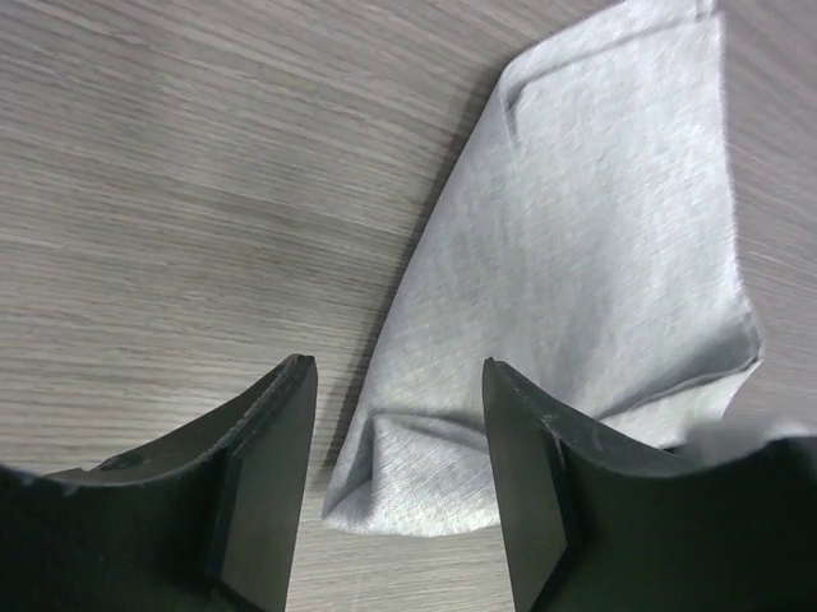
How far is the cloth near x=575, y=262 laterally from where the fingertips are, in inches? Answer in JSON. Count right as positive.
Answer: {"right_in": 3.4}
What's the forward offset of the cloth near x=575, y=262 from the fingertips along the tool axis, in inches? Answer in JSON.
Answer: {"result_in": 3.7}
